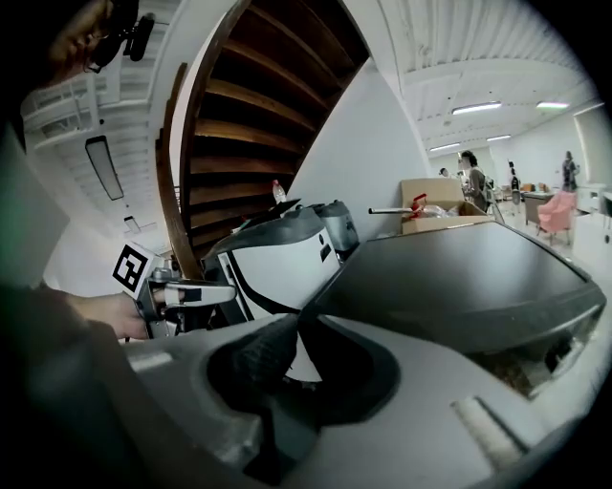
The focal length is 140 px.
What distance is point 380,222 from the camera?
1454mm

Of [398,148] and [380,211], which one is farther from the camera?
[398,148]

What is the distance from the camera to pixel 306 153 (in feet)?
5.091

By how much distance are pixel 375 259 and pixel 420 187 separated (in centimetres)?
119.7

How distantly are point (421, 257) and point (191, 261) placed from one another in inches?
63.83

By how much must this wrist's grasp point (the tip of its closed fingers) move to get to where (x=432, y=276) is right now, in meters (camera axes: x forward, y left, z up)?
(0.138, -0.279, -0.016)

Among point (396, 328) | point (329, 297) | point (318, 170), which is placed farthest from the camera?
point (318, 170)

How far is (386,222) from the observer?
1417 millimetres

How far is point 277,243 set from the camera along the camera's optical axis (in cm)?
50.1

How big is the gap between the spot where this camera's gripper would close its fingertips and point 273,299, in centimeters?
47.4

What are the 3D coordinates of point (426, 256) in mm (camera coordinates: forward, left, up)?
(330, -334, -34)

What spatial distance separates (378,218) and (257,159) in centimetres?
139.6

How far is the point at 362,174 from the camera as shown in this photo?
4.504ft

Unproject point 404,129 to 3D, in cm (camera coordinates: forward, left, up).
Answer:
(101.7, -96.5, 112.1)

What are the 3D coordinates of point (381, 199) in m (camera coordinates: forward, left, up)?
(1.371, -0.794, 0.471)

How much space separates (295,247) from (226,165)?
1.060 meters

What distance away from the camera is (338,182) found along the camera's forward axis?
1.533 meters

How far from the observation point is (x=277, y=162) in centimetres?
150.7

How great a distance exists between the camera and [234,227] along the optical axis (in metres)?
1.759

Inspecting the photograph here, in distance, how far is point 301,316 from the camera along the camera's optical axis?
28.1 centimetres

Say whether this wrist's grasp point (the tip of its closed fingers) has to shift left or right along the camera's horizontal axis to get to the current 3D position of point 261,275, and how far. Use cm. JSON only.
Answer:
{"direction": "left", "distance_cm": 15.8}

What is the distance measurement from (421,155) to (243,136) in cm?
160.7

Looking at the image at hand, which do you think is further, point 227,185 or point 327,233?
point 227,185

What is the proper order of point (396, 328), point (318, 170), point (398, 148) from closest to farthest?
point (396, 328)
point (398, 148)
point (318, 170)

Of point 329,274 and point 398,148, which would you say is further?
point 398,148

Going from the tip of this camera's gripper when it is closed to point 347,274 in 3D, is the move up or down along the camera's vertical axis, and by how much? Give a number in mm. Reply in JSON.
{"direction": "down", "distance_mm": 36}

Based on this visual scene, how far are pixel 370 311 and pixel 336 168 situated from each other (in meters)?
1.599
